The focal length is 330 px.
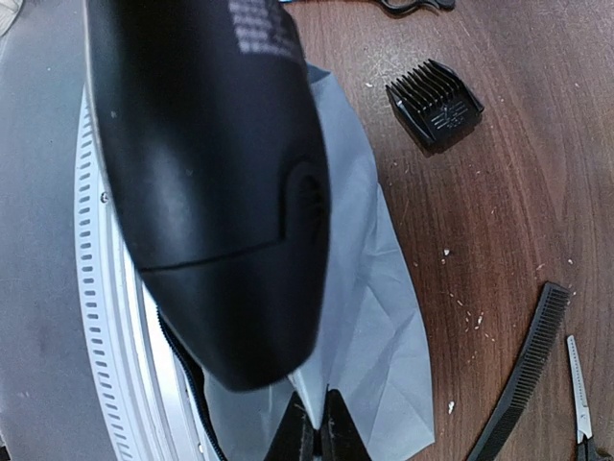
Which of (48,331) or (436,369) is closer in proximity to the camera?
(436,369)

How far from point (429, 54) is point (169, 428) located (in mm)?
361

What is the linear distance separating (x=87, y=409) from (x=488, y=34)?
50.0cm

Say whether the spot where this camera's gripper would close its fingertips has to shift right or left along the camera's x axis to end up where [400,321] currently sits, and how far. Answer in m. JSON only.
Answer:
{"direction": "right", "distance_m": 0.052}

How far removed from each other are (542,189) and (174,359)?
0.294 meters

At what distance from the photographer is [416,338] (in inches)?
7.32

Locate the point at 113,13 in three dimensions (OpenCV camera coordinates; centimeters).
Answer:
(-2.9, -3.1, 3.4)

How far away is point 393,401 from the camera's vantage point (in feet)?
0.596

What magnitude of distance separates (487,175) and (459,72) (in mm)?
75

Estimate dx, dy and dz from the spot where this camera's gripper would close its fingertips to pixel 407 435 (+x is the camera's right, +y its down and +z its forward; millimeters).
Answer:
(62, 83, 88)

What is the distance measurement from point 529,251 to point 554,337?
0.207ft

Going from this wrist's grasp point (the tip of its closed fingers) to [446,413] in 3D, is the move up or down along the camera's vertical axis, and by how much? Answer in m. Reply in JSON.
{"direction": "down", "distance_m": 0.069}

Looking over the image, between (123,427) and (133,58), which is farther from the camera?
(123,427)

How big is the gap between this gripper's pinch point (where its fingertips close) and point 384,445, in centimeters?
13.3

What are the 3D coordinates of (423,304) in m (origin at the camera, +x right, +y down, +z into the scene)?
(0.069, 0.047, 0.190)

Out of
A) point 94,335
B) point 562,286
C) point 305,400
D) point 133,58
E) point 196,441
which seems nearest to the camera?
point 133,58

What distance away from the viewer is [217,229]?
0.132 feet

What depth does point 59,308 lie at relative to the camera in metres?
0.261

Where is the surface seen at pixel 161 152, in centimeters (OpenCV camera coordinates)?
(-1.9, -1.0, 3.7)

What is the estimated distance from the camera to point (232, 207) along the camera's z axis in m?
0.040

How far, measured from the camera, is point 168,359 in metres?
0.228

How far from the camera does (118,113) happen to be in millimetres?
36

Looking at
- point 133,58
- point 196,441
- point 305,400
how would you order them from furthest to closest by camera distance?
1. point 196,441
2. point 305,400
3. point 133,58

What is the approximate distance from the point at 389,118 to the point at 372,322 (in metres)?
0.129

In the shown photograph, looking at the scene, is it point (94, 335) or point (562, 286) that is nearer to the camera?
point (562, 286)

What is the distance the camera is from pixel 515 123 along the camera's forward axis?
0.181 metres

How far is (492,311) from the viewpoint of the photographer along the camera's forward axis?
17.9 centimetres
